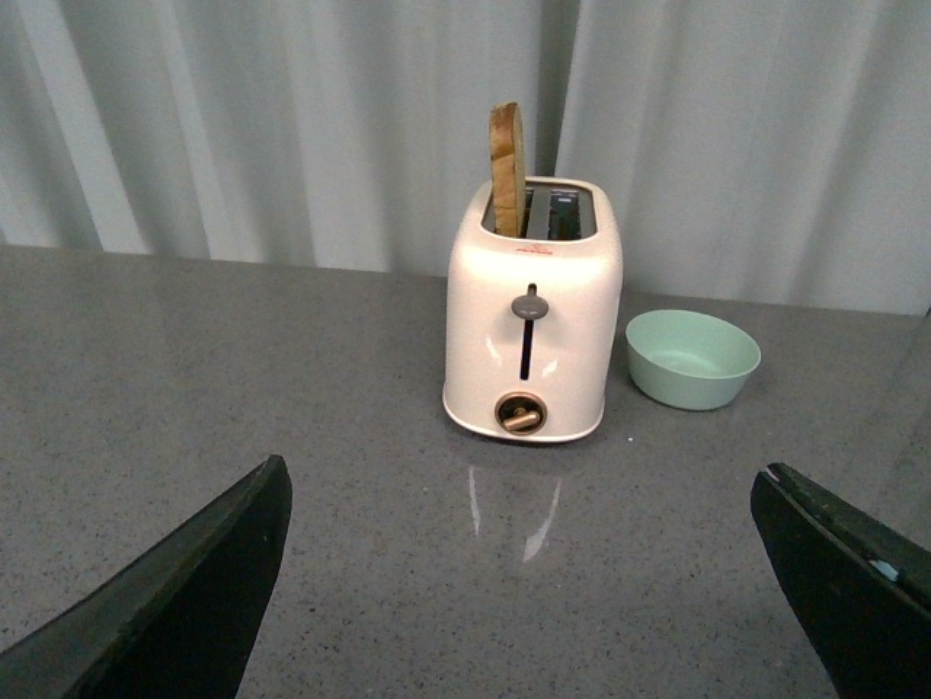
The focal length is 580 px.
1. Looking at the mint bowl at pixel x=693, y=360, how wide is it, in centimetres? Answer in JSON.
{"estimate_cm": 11.6}
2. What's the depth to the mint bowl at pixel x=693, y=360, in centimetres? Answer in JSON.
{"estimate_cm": 58.9}
